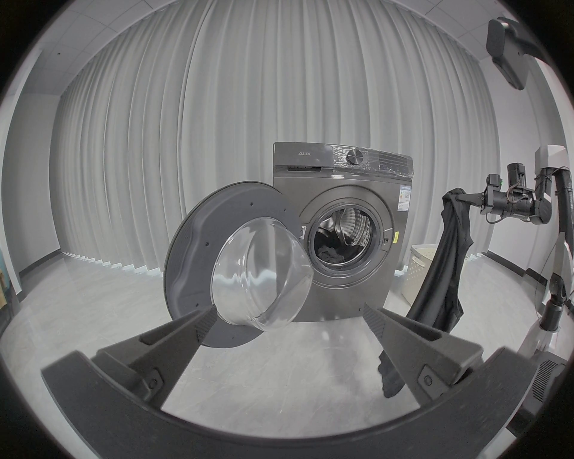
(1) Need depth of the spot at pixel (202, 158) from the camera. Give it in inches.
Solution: Approximately 34.5 inches.
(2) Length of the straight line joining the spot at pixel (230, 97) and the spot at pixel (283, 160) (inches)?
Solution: About 28.6 inches apart.
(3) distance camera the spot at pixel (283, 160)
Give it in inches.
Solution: It's roughly 20.5 inches from the lens.
